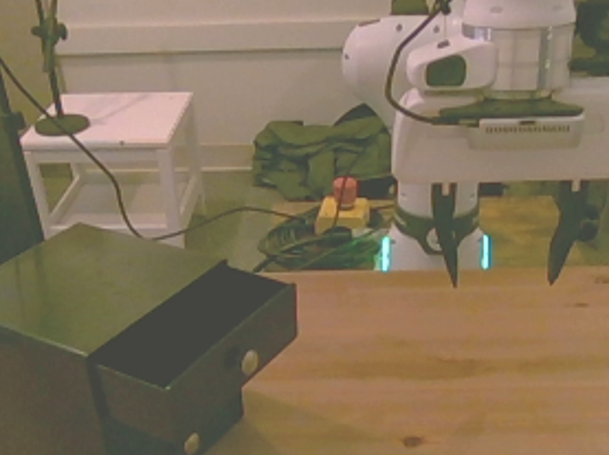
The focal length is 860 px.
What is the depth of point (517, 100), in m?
0.67
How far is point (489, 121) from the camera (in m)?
0.69
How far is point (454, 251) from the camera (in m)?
0.75
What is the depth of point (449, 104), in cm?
67.4
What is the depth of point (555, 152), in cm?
69.6
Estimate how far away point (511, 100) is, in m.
0.67
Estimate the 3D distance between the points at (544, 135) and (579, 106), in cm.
3.4
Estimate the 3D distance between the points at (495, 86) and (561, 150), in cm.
8.4
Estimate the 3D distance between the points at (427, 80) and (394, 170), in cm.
8.0
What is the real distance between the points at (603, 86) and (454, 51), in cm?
12.1
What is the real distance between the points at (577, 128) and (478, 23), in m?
0.12
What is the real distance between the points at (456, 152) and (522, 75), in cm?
8.3
